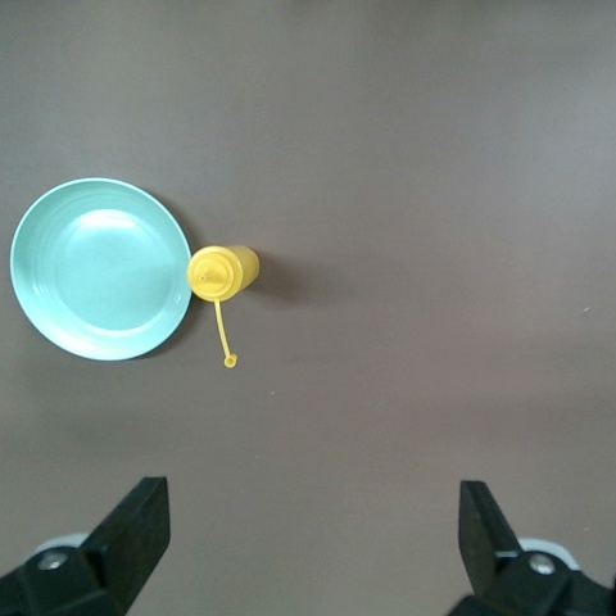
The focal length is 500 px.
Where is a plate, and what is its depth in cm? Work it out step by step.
Position in the image: (100, 256)
Edge pixels: (100, 179), (100, 358)
Apparent size = 358 − 179 = 179 px
Physical size ≈ 19.7 cm
Depth = focal length × physical size / apparent size = 500 × 19.7 / 179 = 55.0 cm
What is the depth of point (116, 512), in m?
0.126
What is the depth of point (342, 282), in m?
0.568
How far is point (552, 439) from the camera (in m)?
0.602
